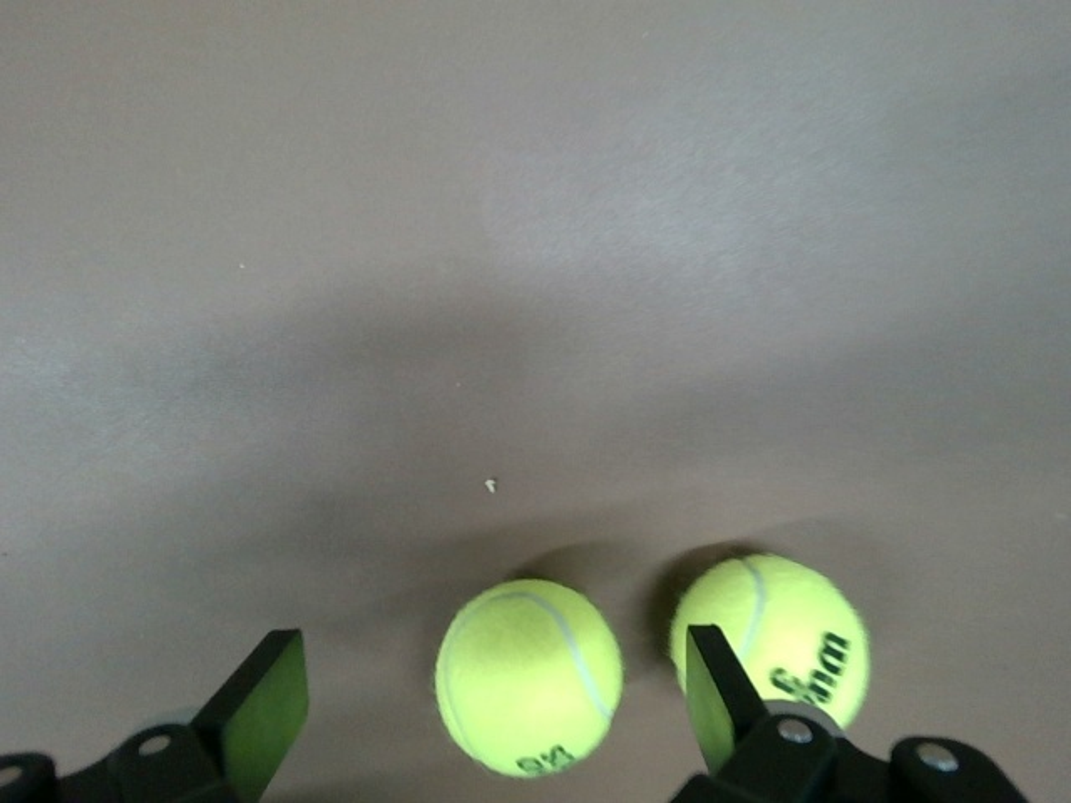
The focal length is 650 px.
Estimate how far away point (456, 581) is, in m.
0.269
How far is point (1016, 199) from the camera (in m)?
0.235
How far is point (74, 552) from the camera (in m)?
0.270
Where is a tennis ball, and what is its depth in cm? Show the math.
Location: (529, 673)
Opposite edges: (494, 768), (562, 585)
Size in pixels = √((562 − 494)² + (768 − 585)²) = 195 px
Real size ≈ 6.5 cm
Distance = focal length × real size ÷ size in pixels = 650 × 6.5 ÷ 195 = 21.7 cm
